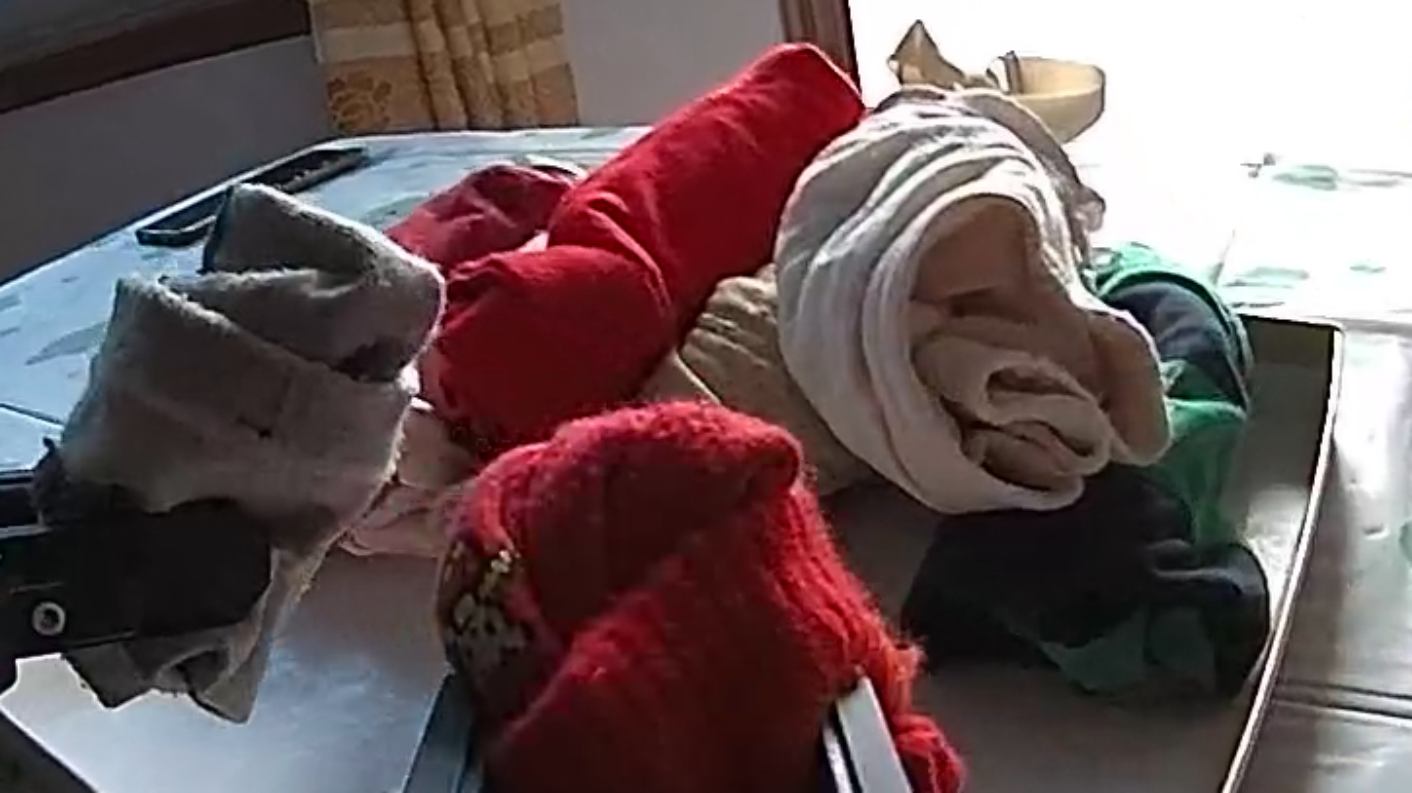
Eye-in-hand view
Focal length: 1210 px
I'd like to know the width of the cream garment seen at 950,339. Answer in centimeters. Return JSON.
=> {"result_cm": 5.8}
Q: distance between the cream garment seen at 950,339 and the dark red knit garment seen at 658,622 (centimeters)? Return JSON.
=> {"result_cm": 12.3}
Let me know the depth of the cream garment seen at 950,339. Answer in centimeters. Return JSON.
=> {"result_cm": 21.1}
